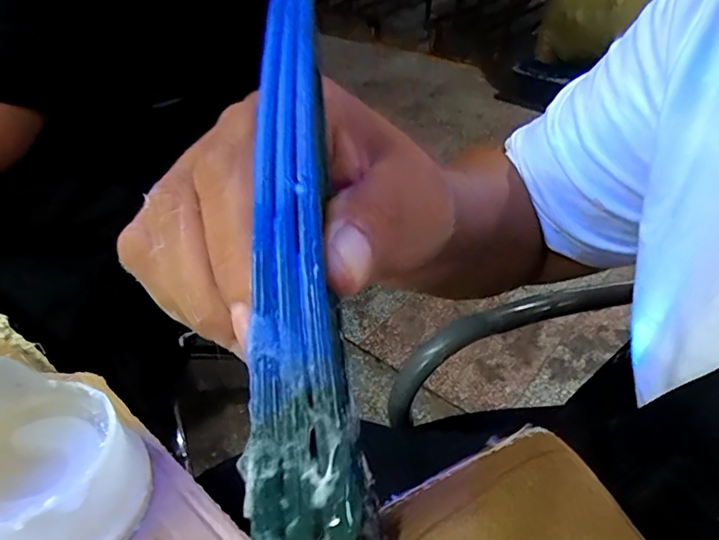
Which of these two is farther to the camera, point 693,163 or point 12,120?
point 12,120

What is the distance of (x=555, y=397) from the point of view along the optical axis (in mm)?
1199

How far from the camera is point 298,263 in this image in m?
0.110

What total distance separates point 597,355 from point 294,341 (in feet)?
4.296

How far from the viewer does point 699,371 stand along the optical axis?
0.221 m

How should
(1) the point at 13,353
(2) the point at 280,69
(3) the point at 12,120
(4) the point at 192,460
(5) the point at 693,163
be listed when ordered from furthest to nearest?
(4) the point at 192,460 > (3) the point at 12,120 > (1) the point at 13,353 > (5) the point at 693,163 > (2) the point at 280,69

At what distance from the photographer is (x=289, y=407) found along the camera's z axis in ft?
0.357

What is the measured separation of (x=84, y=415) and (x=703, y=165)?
33.5 centimetres

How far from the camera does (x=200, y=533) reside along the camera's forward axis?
0.898 ft

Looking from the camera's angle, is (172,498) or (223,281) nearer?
(223,281)

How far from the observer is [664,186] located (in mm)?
246

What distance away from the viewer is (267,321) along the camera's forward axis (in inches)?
4.27

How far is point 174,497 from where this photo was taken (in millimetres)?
289

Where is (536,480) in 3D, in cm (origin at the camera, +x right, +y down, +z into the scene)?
(4.9, 5.8, 13.9)

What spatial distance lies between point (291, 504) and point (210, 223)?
6.6cm

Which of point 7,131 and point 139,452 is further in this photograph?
point 7,131

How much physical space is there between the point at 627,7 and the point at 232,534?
8.853ft

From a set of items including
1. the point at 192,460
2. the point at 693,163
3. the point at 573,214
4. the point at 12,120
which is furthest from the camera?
the point at 192,460

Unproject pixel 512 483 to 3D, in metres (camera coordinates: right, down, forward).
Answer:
(0.041, 0.058, 0.137)

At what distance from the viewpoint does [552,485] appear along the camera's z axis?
0.457 ft

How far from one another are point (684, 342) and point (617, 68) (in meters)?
0.141

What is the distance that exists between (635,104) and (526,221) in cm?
10.0

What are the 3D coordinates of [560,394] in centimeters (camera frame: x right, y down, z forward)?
(47.2, 29.4, 120.1)
